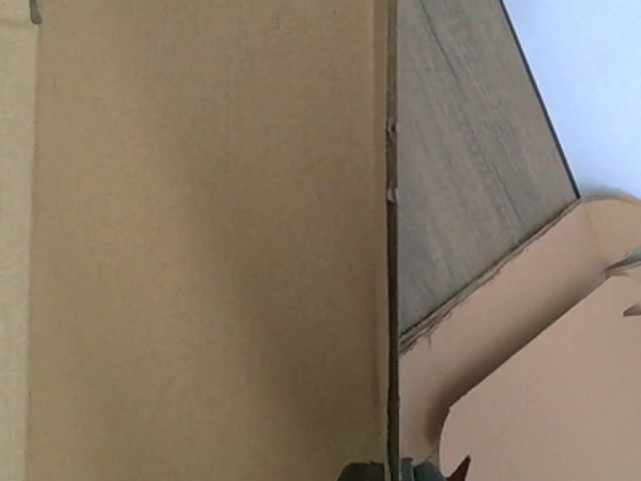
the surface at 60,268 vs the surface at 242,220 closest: The surface at 242,220
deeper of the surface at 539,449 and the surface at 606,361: The surface at 606,361
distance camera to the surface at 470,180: 40.7 centimetres
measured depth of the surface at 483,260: 39.9 centimetres
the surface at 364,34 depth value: 13.4 centimetres
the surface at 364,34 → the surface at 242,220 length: 5.3 centimetres
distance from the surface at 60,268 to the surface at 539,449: 27.8 centimetres
